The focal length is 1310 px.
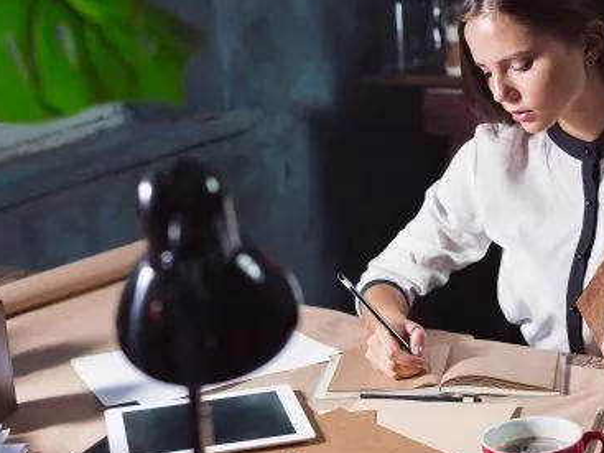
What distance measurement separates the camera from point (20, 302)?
188 cm

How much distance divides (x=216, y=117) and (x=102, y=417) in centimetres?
152

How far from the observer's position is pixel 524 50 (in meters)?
1.70

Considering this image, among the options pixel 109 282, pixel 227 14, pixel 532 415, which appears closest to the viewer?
pixel 532 415

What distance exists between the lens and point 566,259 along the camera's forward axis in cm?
188

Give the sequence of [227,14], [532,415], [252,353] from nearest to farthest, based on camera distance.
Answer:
1. [252,353]
2. [532,415]
3. [227,14]

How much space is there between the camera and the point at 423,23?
3.20m

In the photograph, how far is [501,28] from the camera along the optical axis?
5.57 feet

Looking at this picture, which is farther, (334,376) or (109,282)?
(109,282)

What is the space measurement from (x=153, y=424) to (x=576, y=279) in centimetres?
71

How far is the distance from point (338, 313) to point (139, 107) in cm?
126

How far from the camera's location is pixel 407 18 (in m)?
3.16

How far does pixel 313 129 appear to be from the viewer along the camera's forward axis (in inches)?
124

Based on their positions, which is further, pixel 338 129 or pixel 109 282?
pixel 338 129

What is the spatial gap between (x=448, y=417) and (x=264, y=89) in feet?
5.69

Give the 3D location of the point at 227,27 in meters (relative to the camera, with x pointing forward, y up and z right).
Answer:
(2.93, 0.44, -0.16)

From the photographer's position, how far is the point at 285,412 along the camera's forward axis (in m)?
1.41

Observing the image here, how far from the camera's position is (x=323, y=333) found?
168cm

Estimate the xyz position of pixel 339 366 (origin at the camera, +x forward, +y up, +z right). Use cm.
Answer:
(154, -17, 4)

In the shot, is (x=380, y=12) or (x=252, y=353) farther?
(x=380, y=12)

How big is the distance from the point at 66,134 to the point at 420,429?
1.57m

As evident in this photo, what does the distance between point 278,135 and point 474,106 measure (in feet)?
3.91

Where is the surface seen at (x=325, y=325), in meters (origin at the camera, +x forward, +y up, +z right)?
(1.71, -0.13, 0.03)
